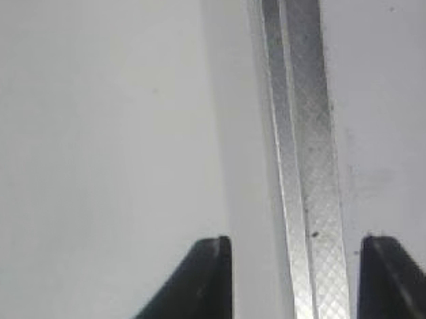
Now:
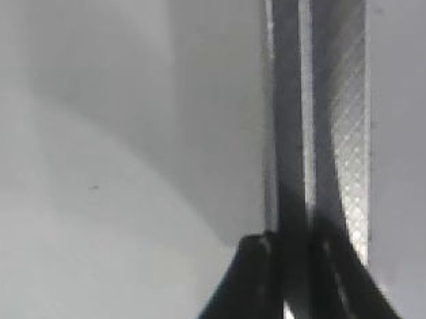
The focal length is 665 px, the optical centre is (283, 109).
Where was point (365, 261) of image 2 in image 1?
[334, 138]
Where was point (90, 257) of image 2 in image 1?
[149, 144]
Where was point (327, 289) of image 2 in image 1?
on the gripper
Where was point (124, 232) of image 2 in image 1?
[171, 125]
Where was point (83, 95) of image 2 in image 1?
[145, 28]
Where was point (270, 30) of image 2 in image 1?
out of view
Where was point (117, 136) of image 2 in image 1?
[166, 56]
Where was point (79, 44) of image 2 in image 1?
out of view
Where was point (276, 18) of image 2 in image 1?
out of view
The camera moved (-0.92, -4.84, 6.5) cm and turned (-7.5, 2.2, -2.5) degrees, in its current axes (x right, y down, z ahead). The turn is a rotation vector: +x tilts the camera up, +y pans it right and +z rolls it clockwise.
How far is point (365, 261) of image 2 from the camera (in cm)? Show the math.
Match in image 1: (334, 138)
Lens distortion: small
Corrected for the turn = (334, 138) rotated by (7.5, -2.2, 2.5) degrees = (309, 52)
Disparity in y = 52 - 261 = -209 px
Pixels from centre = 52 - 109 = -57 px
Depth = (focal length * move down - pixels from centre * move ahead) / disparity = (665 * (-4.84) - (-57) * 6.5) / (-209) = (-3218.6 - (-370.5)) / (-209) = -2848.1 / (-209) = 13.6 cm
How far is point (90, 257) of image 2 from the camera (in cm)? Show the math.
Match in image 1: (149, 144)
Lens distortion: small
Corrected for the turn = (149, 144) rotated by (7.5, -2.2, 2.5) degrees = (122, 50)
Disparity in y = 50 - 257 = -207 px
Pixels from centre = 50 - 109 = -59 px
Depth = (focal length * move down - pixels from centre * move ahead) / disparity = (665 * (-4.84) - (-59) * 6.5) / (-207) = (-3218.6 - (-383.5)) / (-207) = -2835.1 / (-207) = 13.7 cm
